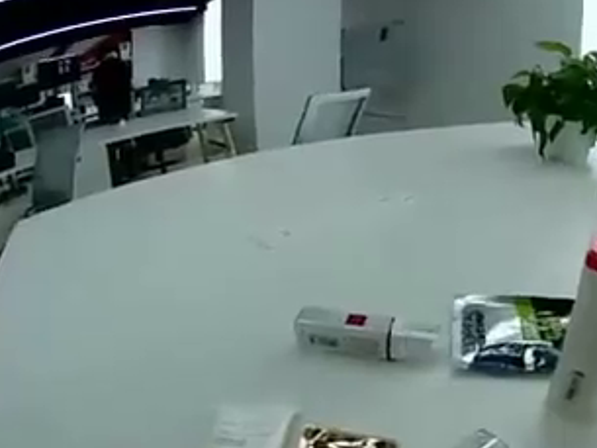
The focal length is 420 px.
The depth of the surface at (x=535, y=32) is 217.4cm.
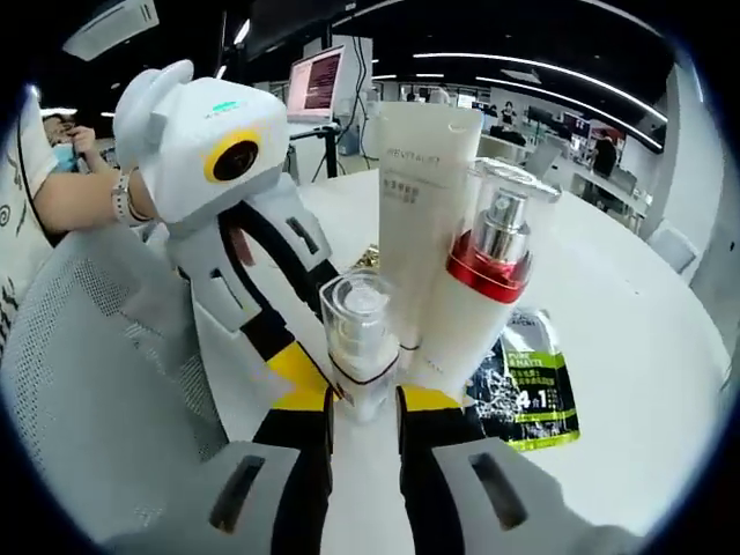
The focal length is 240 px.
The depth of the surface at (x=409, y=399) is 9.3cm.
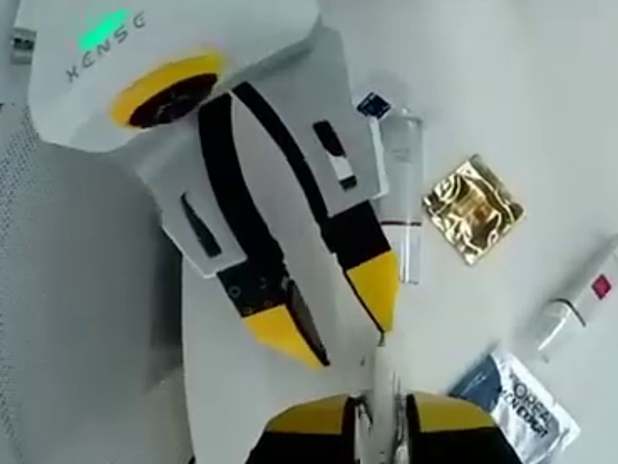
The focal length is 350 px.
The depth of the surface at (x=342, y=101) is 11.7cm.
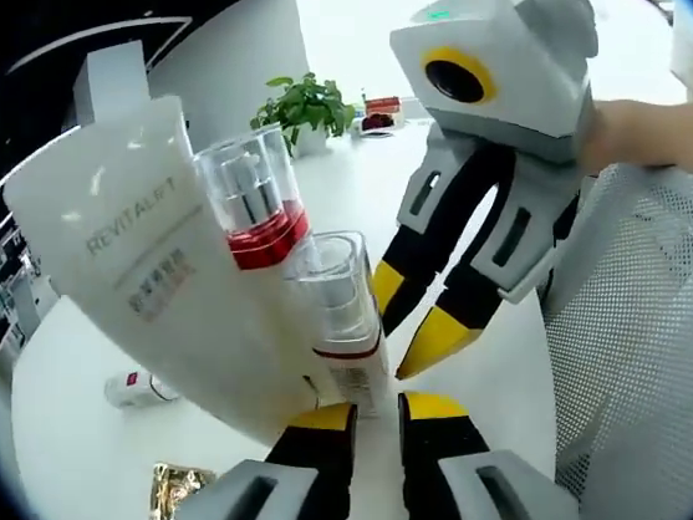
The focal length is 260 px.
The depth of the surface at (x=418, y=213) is 13.1cm.
